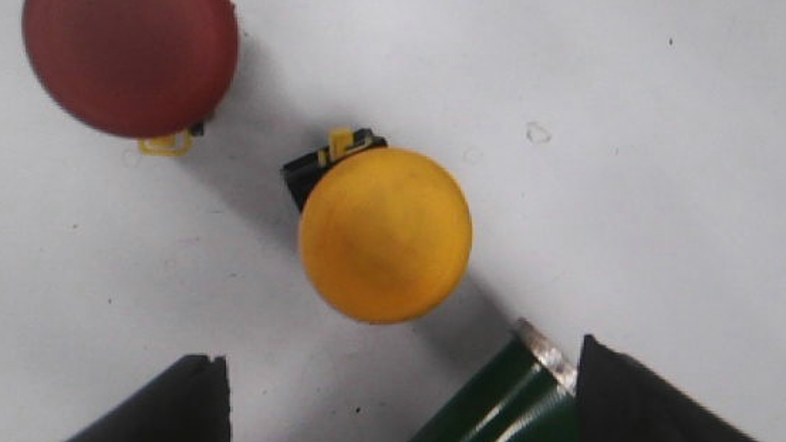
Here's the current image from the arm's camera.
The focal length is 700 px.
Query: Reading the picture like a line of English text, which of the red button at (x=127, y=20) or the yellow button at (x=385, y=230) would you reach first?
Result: The red button
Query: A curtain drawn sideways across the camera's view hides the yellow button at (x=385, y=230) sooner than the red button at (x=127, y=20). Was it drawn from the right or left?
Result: Right
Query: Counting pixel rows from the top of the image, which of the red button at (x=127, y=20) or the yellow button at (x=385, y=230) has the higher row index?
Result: The yellow button
